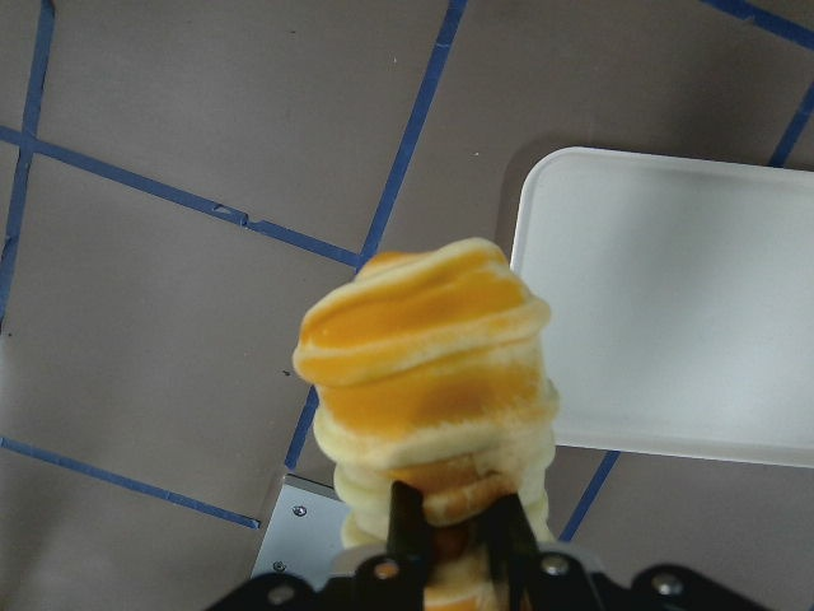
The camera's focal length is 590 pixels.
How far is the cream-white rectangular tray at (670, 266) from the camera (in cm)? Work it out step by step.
Physical size: about 22.0 cm
Edges: (655, 452), (680, 159)
Size in the image = sqrt((680 - 655)^2 + (452 - 159)^2) = 294 px
Distance = focal length * physical size / size in the image = 590 * 22.0 / 294 = 44.1 cm
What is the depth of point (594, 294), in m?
0.424
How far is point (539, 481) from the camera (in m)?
0.159
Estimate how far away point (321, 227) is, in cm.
41.4
